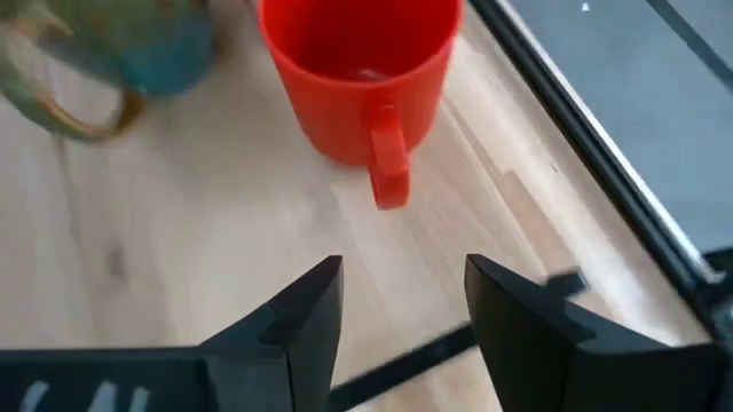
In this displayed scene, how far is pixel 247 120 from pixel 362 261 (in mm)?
120

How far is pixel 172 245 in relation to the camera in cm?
36.2

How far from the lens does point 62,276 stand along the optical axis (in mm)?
354

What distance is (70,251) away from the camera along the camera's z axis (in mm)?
361

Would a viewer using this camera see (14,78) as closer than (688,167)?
Yes

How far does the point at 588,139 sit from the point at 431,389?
28.9 centimetres

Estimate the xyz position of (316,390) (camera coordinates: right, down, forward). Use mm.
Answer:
(-12, 38, 76)

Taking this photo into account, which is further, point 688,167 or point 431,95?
point 688,167

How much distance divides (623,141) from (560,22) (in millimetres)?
567

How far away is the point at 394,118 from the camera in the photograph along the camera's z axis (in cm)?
15.4

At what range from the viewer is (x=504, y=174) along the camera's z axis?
14.90 inches

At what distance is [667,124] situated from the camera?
4.488 feet

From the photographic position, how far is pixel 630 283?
1.129 ft

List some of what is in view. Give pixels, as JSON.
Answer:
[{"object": "red mug", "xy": [356, 69]}]

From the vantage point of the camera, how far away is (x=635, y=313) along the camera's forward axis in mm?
336

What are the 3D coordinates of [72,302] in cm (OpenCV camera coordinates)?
(-28.4, 9.1, 34.6)

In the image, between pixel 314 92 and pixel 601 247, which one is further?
pixel 601 247

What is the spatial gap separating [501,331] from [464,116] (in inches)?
13.66
